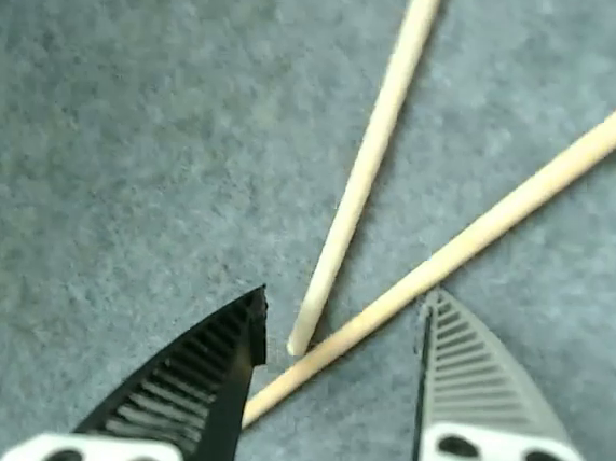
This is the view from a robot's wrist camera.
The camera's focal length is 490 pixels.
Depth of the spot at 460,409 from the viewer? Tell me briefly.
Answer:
About 9 cm.
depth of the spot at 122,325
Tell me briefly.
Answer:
It's about 15 cm away.
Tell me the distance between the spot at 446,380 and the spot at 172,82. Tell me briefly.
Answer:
Just about 9 cm.
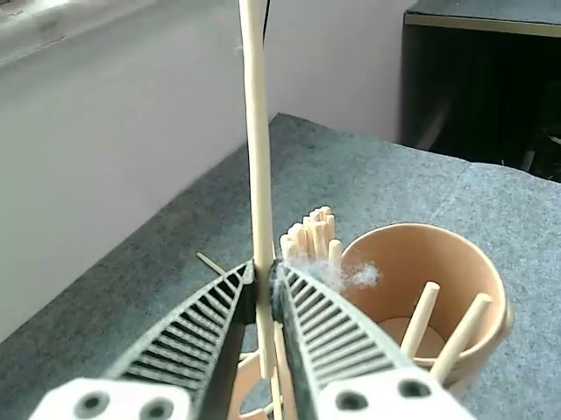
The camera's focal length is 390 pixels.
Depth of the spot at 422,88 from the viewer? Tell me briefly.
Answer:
About 123 cm.
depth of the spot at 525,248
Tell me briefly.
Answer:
It's about 41 cm away.
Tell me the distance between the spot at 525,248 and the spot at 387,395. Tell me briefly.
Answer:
Just about 41 cm.
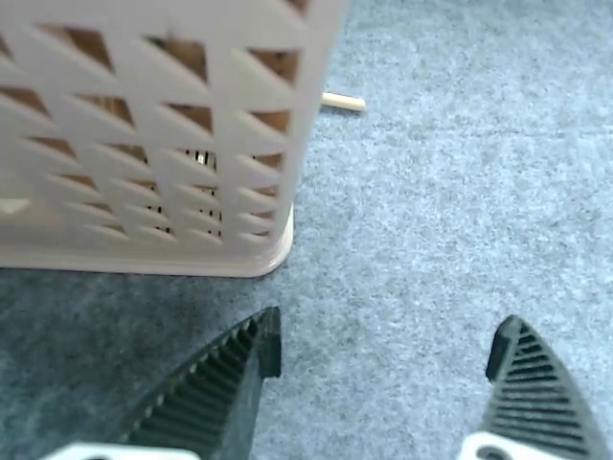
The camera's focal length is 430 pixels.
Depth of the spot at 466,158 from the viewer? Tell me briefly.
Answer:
About 22 cm.
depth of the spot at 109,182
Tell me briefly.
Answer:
It's about 11 cm away.
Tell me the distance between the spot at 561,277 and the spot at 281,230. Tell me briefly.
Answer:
Just about 14 cm.
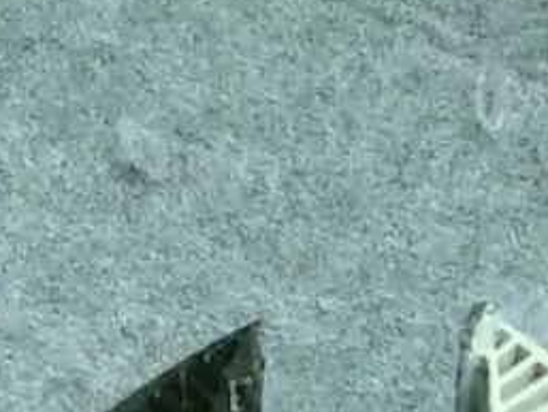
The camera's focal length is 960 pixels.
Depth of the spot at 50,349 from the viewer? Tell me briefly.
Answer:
About 28 cm.
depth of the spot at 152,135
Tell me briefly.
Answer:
It's about 27 cm away.
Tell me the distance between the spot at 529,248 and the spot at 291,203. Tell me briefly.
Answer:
Just about 6 cm.
